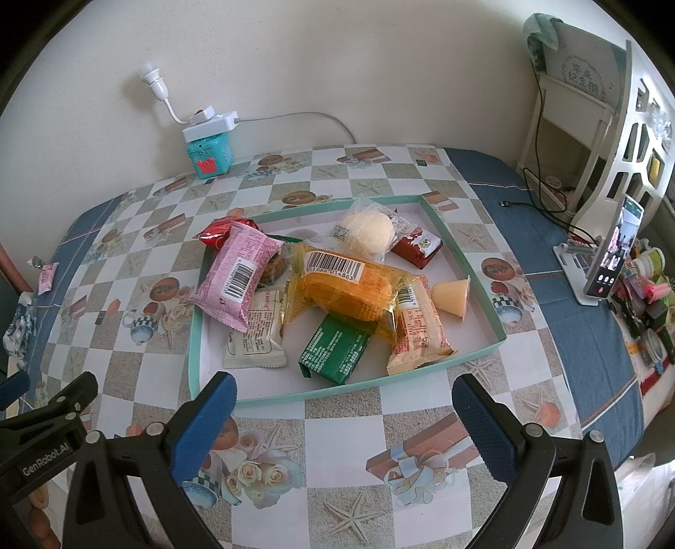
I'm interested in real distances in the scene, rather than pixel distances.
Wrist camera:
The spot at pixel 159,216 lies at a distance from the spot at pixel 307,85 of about 0.384 m.
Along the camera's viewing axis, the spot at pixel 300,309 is 0.221 m out.
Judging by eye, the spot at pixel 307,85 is 0.380 m from the camera.
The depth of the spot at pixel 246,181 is 0.424 m.
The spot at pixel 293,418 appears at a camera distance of 0.203 m.
